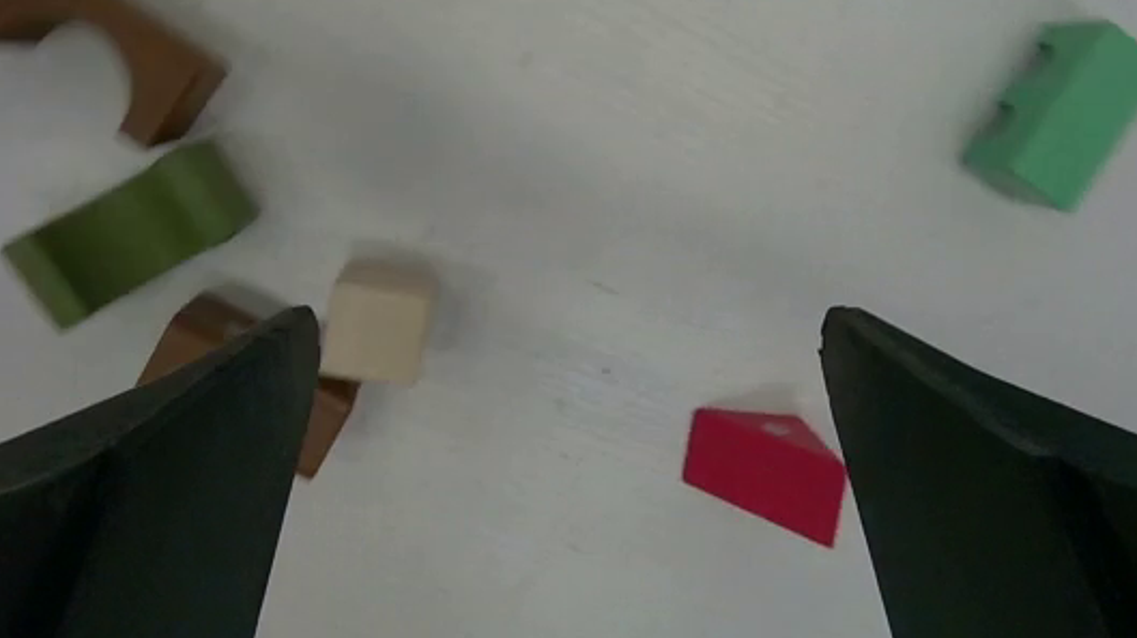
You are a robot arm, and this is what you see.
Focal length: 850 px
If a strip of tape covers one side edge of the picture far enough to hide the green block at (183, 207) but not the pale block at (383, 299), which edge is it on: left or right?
left
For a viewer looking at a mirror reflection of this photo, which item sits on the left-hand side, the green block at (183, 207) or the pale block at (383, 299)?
the pale block
